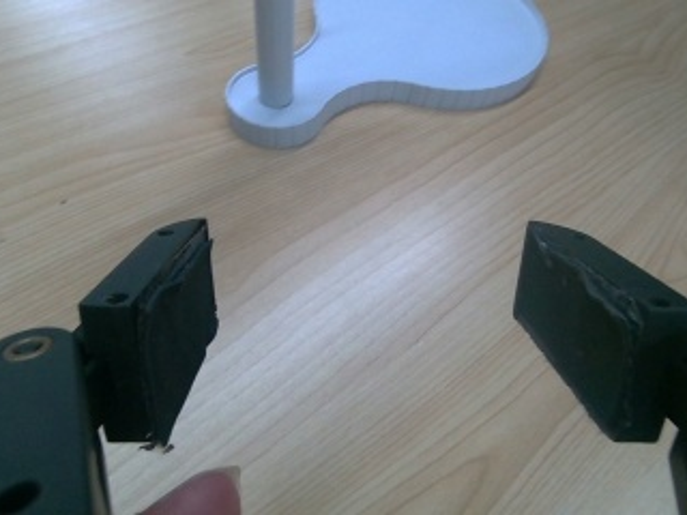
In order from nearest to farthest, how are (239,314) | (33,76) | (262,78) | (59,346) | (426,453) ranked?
(59,346) → (426,453) → (239,314) → (262,78) → (33,76)

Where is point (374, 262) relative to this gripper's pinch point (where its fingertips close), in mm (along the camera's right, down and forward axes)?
(12, 7, 126)

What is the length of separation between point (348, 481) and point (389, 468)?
17 millimetres

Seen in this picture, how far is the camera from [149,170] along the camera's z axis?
0.248m

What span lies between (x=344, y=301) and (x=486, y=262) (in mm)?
78

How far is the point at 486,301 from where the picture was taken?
9.02 inches

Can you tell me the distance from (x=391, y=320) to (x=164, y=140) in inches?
6.37

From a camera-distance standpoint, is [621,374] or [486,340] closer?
[621,374]

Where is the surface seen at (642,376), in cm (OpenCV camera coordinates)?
(4.8, 1.9, 7.5)

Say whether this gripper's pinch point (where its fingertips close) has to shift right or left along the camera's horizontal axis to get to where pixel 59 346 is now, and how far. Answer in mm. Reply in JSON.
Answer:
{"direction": "left", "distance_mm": 47}

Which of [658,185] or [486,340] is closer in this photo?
[486,340]

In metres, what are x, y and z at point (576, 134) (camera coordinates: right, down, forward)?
(0.150, -0.080, 0.301)

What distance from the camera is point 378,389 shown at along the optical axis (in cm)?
20.1

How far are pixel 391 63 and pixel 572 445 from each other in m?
0.237

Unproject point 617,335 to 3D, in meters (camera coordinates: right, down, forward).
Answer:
(0.045, 0.013, 0.076)

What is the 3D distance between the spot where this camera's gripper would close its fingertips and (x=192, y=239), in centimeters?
3.7

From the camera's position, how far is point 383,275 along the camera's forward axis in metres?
0.231

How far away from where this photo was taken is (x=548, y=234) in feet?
0.328

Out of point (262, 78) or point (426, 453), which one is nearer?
point (426, 453)

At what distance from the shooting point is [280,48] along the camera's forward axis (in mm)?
239

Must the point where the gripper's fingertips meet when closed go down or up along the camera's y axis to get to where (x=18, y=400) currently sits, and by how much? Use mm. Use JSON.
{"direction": "down", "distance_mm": 23}

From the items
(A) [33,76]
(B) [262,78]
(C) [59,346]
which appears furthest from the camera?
(A) [33,76]

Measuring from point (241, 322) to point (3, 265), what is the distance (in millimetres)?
114

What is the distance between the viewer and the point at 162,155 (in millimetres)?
255

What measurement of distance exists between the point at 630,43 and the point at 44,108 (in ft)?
1.367

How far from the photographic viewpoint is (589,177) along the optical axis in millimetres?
282

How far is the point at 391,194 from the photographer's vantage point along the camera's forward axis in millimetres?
258
